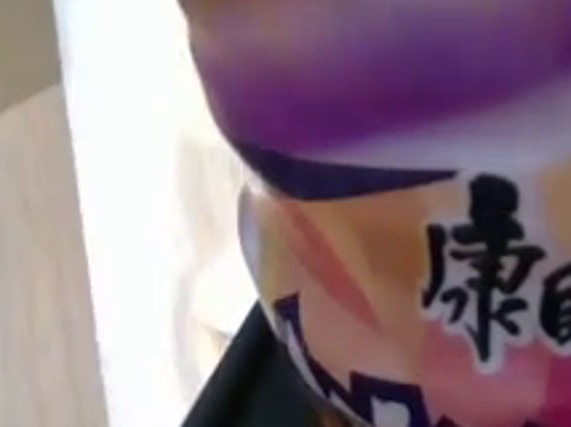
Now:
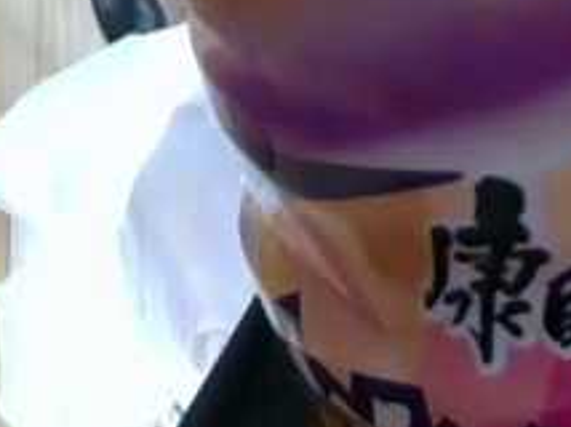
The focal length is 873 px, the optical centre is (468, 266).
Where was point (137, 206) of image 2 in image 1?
hidden
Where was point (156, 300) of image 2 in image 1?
hidden
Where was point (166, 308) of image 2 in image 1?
hidden
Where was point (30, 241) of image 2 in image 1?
hidden
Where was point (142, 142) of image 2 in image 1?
hidden
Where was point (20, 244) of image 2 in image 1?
hidden
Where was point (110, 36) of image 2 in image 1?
hidden
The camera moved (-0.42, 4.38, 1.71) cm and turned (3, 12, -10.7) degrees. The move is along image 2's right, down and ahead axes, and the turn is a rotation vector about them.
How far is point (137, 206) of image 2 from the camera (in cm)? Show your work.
In image 1: hidden, so can't triangulate
Estimated depth ≈ 38.4 cm
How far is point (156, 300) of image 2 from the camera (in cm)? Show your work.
In image 1: hidden, so can't triangulate
Estimated depth ≈ 39.9 cm
